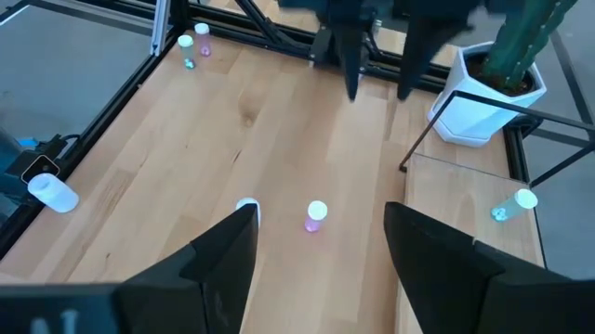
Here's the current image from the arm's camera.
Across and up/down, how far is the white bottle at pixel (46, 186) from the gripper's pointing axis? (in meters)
0.340 m left; 0.111 m down
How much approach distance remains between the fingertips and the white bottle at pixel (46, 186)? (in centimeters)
26.0 cm
